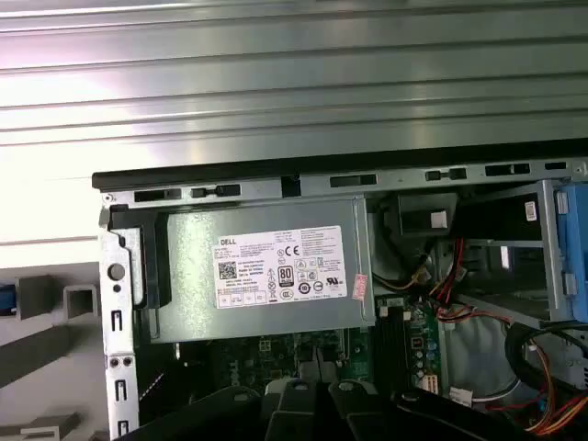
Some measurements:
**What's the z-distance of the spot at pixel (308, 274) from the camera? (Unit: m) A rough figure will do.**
About 0.22 metres

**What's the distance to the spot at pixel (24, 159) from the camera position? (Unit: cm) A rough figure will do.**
About 37 centimetres

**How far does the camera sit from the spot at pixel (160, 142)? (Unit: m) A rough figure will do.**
About 0.38 metres

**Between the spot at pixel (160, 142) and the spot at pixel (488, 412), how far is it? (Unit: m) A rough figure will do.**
About 0.43 metres

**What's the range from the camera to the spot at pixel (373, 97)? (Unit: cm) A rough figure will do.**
About 38 centimetres

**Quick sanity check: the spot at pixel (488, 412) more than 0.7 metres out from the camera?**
No

